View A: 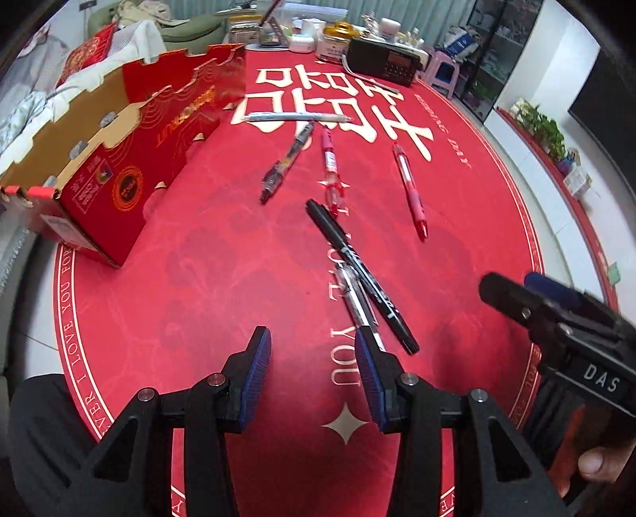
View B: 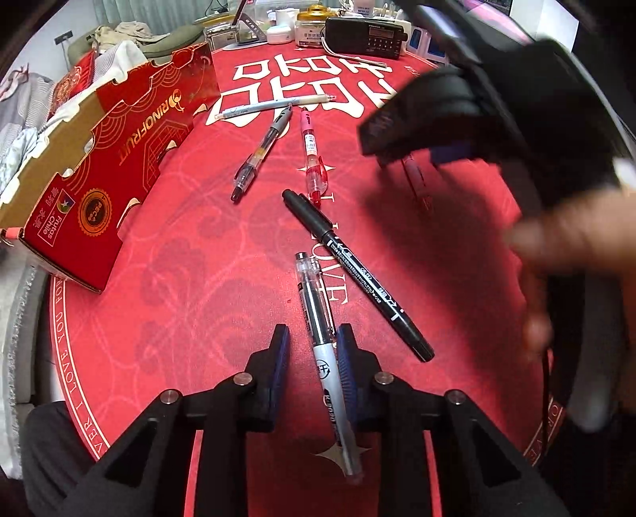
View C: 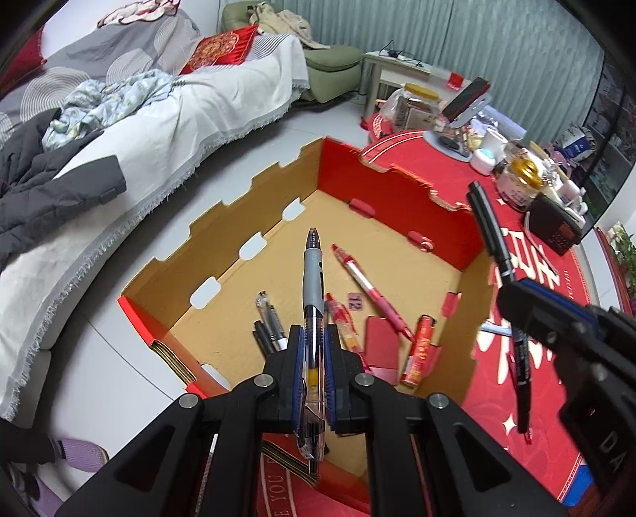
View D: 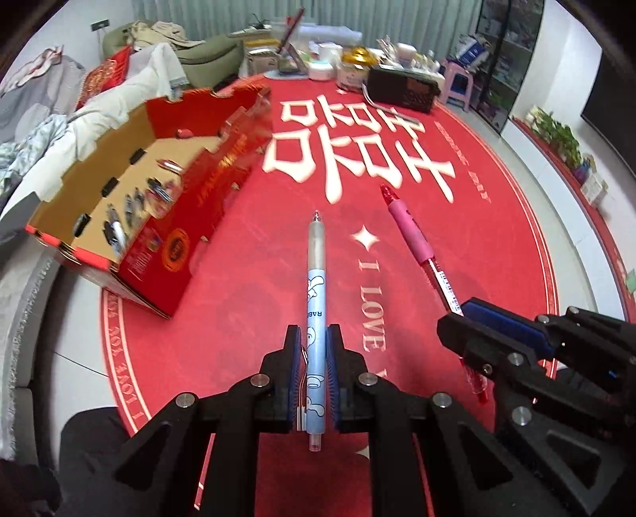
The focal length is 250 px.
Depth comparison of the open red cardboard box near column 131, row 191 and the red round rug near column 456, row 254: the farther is the open red cardboard box.
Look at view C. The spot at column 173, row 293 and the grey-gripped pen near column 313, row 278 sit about 15.0 centimeters from each other.
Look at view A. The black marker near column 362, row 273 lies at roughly 16.7 centimeters from the camera.
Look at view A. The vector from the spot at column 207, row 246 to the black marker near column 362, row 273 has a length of 11.4 centimeters.
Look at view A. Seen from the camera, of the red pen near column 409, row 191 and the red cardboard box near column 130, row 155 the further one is the red pen.
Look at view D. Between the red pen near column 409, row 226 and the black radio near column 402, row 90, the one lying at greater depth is the black radio.
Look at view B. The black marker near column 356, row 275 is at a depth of 13.5 centimeters.
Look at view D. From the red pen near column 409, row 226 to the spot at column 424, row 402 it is 9.2 centimeters.
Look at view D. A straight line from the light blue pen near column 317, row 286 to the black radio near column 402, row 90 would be 51.0 centimeters long.
